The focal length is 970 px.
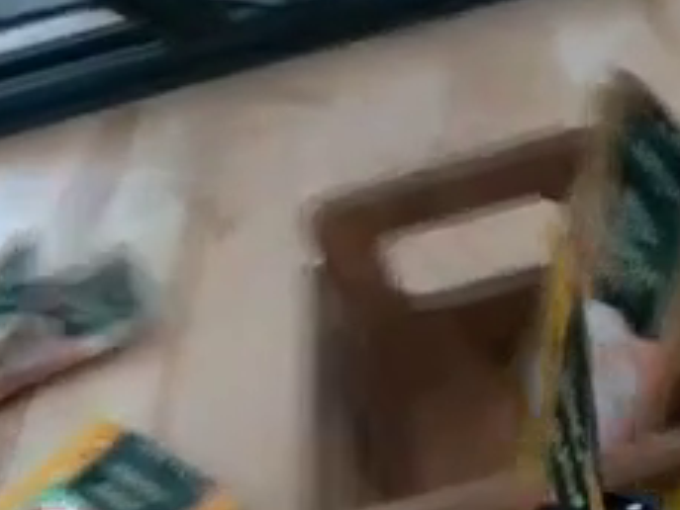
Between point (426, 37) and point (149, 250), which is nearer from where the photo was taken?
point (149, 250)

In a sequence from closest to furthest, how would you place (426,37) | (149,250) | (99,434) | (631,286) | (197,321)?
(631,286)
(99,434)
(197,321)
(149,250)
(426,37)

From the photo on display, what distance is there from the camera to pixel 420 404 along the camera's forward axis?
0.228 meters

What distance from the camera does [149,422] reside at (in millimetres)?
280

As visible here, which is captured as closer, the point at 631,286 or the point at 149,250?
the point at 631,286

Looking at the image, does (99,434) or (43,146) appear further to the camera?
(43,146)

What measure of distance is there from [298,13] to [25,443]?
266 mm

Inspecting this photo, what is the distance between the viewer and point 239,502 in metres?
0.241

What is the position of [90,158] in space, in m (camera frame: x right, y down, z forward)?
(-0.107, -0.041, 0.456)

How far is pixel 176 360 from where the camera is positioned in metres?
0.301

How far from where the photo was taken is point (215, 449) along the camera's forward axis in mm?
261

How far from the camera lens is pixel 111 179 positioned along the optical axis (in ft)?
1.414

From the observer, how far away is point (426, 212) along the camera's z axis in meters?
0.211

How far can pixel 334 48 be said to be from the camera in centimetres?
48.4

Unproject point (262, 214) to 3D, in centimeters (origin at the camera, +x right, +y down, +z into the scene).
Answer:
(-2.6, -1.4, 36.4)

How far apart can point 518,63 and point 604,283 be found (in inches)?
10.19

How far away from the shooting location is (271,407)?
0.267 metres

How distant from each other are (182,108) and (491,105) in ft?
0.528

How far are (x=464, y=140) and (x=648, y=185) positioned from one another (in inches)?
8.06

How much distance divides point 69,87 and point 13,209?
9.2 centimetres

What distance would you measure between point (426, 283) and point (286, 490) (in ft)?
0.279

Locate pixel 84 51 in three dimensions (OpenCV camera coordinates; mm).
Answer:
(-127, -102, 535)

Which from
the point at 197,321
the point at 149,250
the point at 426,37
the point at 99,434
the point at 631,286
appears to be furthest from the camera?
the point at 426,37
